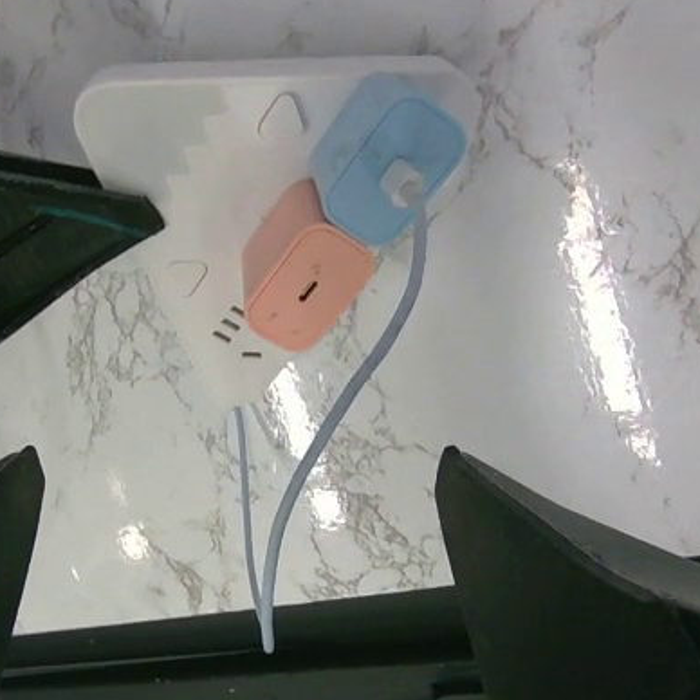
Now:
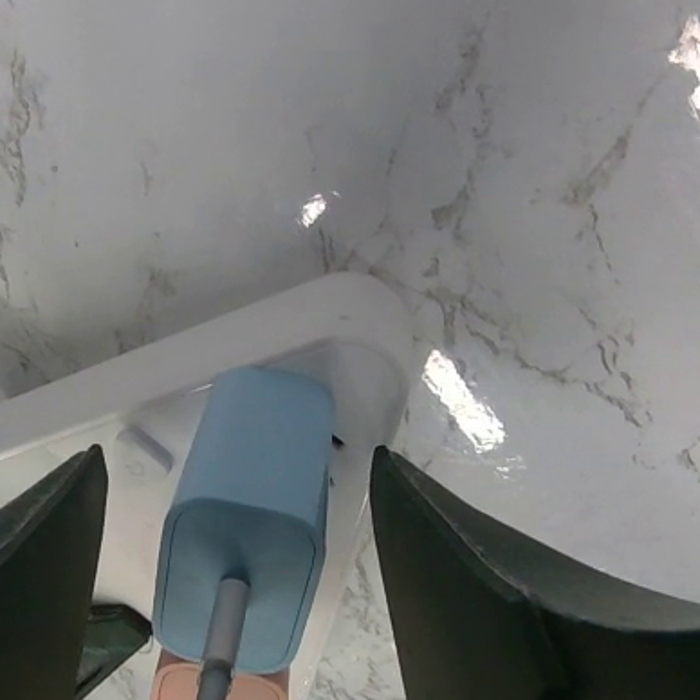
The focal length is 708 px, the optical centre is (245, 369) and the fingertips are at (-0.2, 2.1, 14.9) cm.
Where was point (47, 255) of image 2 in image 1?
out of view
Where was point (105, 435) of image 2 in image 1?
[270, 91]
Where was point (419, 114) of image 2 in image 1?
out of view
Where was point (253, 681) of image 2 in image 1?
[357, 249]
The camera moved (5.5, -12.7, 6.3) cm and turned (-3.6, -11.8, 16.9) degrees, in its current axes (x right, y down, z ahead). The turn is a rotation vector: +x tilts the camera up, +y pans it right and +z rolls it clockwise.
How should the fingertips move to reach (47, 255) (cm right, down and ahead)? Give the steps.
Same point in image 1: out of view, so can't triangulate
Estimated depth ≈ 20.3 cm
Right of the camera = (x − centre x) × depth / focal length = (47 − 245) × 20.3 / 708 = -5.7 cm
Down from the camera = (y − centre y) × depth / focal length = (255 − 369) × 20.3 / 708 = -3.3 cm
Offset = (right, down, depth) − fingertips = (-5.7, -3.3, 20.3) − (-0.2, 2.1, 14.9) = (-5.5, -5.4, 5.4) cm
Between the fingers? no
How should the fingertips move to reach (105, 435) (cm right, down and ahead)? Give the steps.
Same point in image 1: (270, 91)
Lens distortion: small
With the camera's turn undone = (270, 91) rotated by (3.6, 11.8, -16.9) degrees = (326, 17)
Shift in y = 17 − 435 = -418 px
Pixels from centre = 17 − 369 = -352 px
Depth = (focal length × move down − pixels from centre × move ahead) / shift = (708 × (-12.7) − (-352) × 6.3) / (-418) = (-8991.6 − (-2217.6)) / (-418) = -6774 / (-418) = 16.2 cm
Right of the camera = (x − centre x) × depth / focal length = (105 − 245) × 16.2 / 708 = -3.2 cm
Down from the camera = (y − centre y) × depth / focal length = (435 − 369) × 16.2 / 708 = 1.5 cm
Offset = (right, down, depth) − fingertips = (-3.2, 1.5, 16.2) − (-0.2, 2.1, 14.9) = (-3.0, -0.6, 1.3) cm
Between the fingers? maybe
